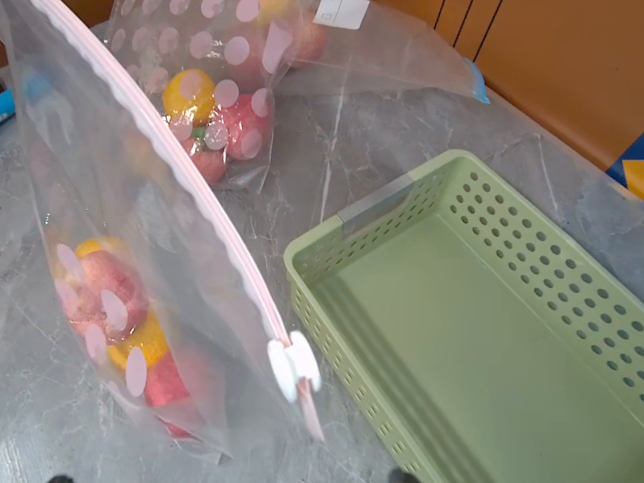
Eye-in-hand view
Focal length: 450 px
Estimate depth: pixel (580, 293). 16.8 inches
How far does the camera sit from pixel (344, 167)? 21.3 inches
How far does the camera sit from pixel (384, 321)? 17.6 inches
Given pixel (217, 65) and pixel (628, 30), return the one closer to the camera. pixel (217, 65)
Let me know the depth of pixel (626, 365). 16.5 inches
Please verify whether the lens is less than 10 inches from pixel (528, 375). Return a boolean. false
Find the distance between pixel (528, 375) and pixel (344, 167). 10.4 inches
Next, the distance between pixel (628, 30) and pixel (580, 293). 10.4 inches
